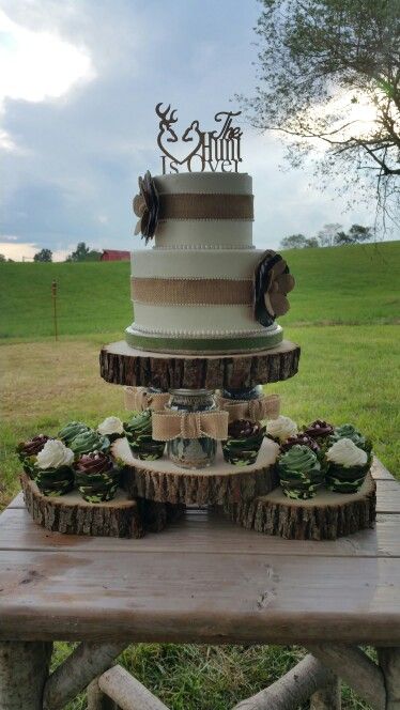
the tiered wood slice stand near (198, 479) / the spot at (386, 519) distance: 0.3 m
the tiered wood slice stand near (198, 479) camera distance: 1.5 m
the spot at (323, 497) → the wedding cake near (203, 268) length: 0.4 m
